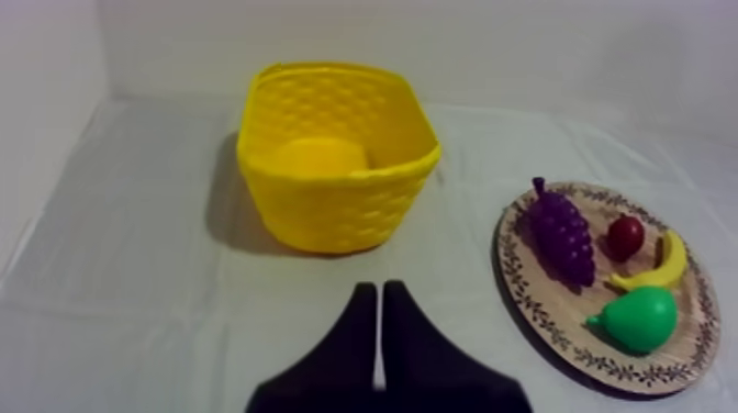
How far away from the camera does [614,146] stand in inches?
26.88

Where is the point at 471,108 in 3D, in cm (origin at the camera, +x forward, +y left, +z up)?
(70.3, -17.7, 17.5)

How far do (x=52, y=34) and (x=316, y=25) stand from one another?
395mm

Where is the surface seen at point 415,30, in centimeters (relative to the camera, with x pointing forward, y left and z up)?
(61.8, -7.3, 28.0)

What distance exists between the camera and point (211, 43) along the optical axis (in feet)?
1.964

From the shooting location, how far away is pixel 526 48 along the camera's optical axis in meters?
0.647

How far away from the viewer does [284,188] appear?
0.355m

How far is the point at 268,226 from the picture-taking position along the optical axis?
424mm

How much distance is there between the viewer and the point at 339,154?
1.833ft

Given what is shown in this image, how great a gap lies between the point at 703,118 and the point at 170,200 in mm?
1084

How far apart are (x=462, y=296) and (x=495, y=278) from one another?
48 mm

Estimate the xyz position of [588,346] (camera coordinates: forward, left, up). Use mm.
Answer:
(367, -219, -136)

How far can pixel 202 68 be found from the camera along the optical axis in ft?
2.044

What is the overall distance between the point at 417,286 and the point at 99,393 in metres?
0.323

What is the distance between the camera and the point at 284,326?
1.209ft

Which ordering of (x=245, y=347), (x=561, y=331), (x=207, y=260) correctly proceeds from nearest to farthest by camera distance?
1. (x=245, y=347)
2. (x=561, y=331)
3. (x=207, y=260)

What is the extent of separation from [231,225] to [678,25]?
86.1 centimetres

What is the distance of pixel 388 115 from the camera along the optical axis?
537mm

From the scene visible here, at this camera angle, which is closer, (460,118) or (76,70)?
(76,70)

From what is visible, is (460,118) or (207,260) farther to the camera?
(460,118)

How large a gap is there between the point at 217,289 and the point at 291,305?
0.245 feet

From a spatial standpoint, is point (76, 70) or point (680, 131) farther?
point (680, 131)

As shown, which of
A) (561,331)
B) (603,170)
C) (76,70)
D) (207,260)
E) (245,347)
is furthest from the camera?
(603,170)
